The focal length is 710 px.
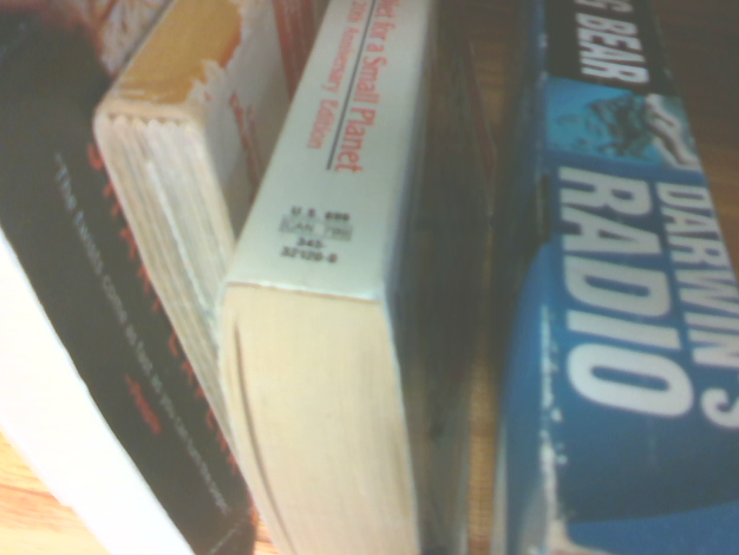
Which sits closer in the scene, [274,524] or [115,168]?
[115,168]

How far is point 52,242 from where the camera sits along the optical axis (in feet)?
0.312

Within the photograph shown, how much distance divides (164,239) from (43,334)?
22mm

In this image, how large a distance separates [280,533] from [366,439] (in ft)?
0.121

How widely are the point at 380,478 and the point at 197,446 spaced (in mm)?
43

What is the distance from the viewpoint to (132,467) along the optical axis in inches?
4.76

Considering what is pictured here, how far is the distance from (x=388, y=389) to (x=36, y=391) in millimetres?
54

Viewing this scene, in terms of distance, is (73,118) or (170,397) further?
(170,397)

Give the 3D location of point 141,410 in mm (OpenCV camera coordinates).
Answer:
(-38, 22, 120)

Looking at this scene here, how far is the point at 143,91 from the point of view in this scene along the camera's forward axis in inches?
3.80

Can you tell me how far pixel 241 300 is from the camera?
8.8 centimetres

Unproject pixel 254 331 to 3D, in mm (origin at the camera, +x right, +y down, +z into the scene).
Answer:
(-15, 7, 92)

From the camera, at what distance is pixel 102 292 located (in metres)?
0.106

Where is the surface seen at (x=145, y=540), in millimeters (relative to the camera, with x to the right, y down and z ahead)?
(-43, 50, 139)

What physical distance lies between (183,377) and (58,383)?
2.6cm

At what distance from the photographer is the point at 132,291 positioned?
0.367ft

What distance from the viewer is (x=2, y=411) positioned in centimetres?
11.4

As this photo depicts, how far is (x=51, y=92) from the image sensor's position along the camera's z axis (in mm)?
90

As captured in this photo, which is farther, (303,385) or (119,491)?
(119,491)

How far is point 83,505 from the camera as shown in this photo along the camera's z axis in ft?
0.436
